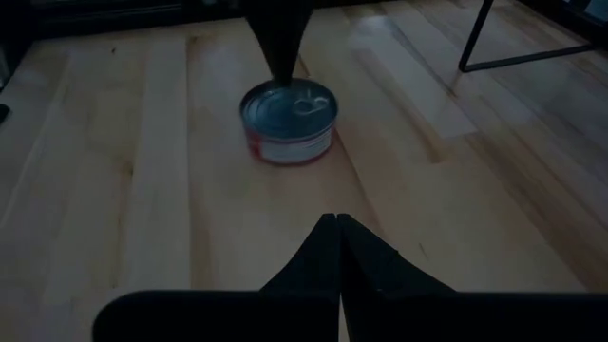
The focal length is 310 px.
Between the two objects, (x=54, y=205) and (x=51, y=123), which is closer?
(x=54, y=205)

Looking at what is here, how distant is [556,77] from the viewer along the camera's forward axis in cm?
35.6

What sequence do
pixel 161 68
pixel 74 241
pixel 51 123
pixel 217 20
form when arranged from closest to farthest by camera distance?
pixel 74 241 → pixel 51 123 → pixel 161 68 → pixel 217 20

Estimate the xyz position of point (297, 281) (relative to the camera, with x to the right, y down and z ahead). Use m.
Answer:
(-0.002, 0.021, 0.060)

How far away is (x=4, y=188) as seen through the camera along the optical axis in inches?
9.82

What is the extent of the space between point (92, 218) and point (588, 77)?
0.527m

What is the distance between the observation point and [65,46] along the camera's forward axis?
1.319 feet

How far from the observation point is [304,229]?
226 millimetres

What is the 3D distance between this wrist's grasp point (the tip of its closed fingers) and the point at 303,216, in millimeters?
126

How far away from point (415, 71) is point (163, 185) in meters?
0.298

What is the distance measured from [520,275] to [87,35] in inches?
21.90

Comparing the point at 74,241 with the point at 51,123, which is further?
the point at 51,123

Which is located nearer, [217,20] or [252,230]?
[252,230]

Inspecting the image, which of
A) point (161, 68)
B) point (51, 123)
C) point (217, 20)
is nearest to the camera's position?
point (51, 123)

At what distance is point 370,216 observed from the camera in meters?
0.234

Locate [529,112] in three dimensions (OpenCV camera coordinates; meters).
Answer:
(0.229, -0.062, 0.314)

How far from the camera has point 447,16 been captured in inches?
18.12

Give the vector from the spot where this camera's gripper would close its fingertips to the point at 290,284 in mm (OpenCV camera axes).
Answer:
(-14, 3, -50)

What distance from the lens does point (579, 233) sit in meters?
0.224

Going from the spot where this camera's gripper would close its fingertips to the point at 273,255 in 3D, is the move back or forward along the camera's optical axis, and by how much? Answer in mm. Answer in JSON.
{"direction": "forward", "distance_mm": 104}

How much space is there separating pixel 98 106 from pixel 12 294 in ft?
0.639

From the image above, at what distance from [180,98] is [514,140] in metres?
0.336

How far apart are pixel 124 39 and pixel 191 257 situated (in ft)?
1.167

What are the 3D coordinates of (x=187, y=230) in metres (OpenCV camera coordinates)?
(-0.087, 0.042, 0.225)

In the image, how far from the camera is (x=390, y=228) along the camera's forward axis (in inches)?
8.92

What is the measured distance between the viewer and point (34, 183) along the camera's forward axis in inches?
9.97

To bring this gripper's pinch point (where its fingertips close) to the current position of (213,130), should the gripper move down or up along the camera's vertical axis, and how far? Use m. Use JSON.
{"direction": "up", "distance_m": 0.059}
